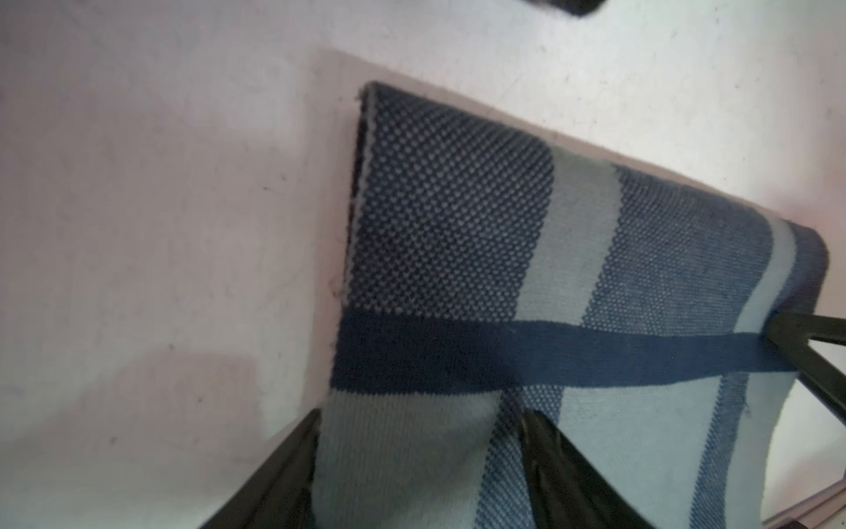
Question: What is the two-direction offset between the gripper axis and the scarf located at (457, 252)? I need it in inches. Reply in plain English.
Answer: The gripper should go 0.4 in to the right and 2.1 in up.

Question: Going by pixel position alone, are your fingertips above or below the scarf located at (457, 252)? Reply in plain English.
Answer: In the camera image, the fingertips are below the scarf located at (457, 252).

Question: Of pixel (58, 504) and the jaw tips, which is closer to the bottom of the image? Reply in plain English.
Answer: Pixel (58, 504) is nearer the bottom of the image than the jaw tips.

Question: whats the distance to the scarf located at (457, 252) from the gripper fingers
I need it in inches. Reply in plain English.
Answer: About 2.2 in.

